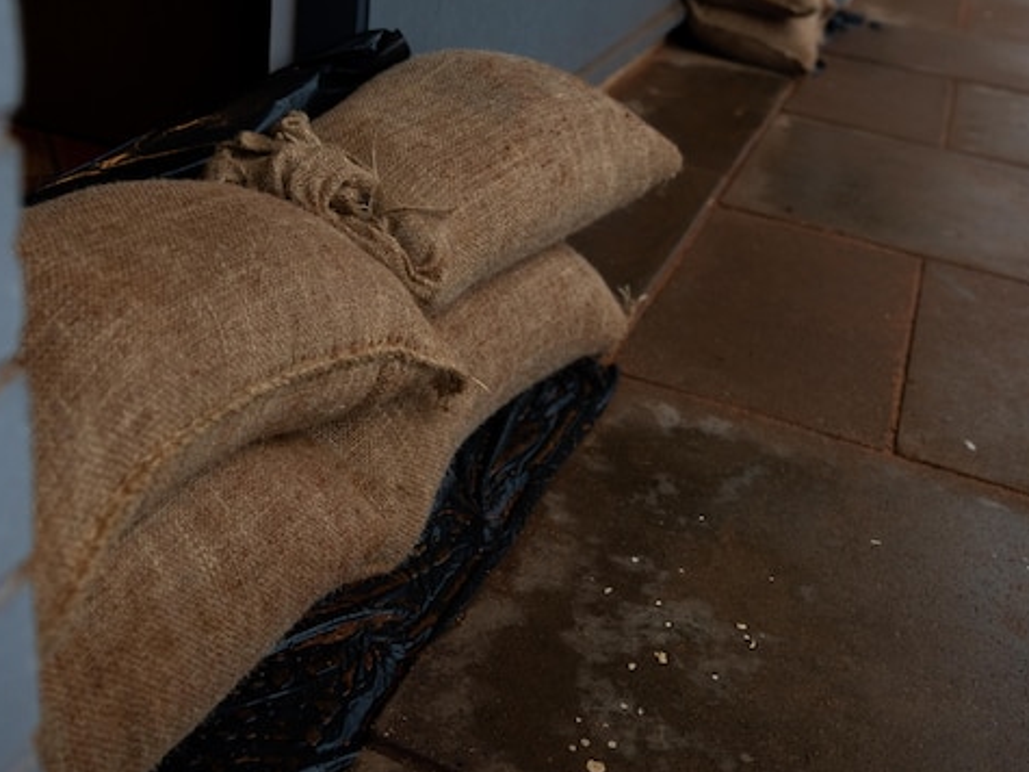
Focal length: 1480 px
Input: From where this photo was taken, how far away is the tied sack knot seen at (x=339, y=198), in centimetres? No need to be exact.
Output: 110
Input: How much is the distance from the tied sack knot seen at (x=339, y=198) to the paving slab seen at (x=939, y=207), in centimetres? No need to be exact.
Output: 108
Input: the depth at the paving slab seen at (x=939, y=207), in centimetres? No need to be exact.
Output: 192
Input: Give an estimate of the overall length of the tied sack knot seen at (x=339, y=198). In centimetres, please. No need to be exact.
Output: 18
